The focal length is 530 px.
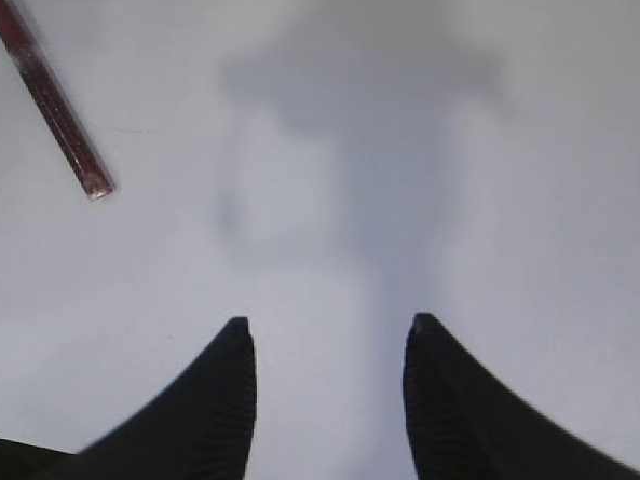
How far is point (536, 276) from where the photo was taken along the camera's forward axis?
34.4 cm

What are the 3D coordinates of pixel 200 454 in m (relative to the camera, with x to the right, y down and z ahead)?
(-0.016, 0.029, 0.074)

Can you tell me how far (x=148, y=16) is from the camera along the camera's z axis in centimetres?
32.2

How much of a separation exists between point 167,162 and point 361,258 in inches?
5.34

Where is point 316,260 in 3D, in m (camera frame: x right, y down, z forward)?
(-0.002, 0.013, 0.340)

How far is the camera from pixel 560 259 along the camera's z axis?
0.343 metres

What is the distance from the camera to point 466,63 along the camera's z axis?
1.075 feet

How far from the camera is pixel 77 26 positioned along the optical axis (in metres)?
0.321

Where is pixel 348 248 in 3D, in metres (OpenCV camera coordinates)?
(0.018, 0.006, 0.339)

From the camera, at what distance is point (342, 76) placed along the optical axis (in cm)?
32.7

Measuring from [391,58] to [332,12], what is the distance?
0.046m

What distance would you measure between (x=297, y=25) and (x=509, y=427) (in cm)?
29.8

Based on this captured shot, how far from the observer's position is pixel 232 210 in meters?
0.335

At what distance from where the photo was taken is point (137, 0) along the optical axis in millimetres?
320

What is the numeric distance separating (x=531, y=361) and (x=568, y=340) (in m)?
0.028

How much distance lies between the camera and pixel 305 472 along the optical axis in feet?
1.165

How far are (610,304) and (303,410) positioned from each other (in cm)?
21.2

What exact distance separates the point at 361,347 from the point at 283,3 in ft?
0.729
